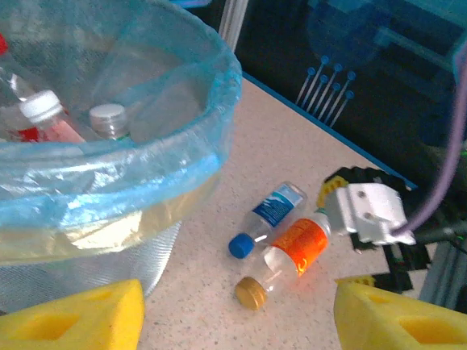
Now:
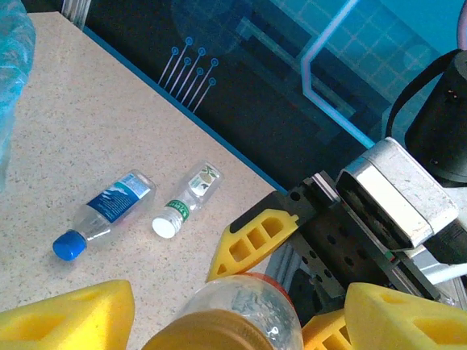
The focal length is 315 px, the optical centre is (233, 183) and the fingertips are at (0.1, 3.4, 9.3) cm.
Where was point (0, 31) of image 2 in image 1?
[218, 68]
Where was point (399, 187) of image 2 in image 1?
out of view
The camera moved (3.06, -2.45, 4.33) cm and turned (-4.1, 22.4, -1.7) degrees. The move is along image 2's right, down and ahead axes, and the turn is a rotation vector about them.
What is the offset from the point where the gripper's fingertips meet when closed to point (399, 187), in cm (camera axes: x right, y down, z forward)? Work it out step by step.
Same point in image 1: out of view, so can't triangulate
Depth by eye ≈ 12.5 cm
Right of the camera = (x - centre x) * depth / focal length = (399 - 233) * 12.5 / 315 = 6.6 cm
Down from the camera = (y - centre y) * depth / focal length = (187 - 183) * 12.5 / 315 = 0.2 cm
Offset = (right, down, depth) - fingertips = (6.6, 0.2, 12.5) - (0.1, 3.4, 9.3) = (6.5, -3.2, 3.2) cm
Is that point where the fingertips would close? no
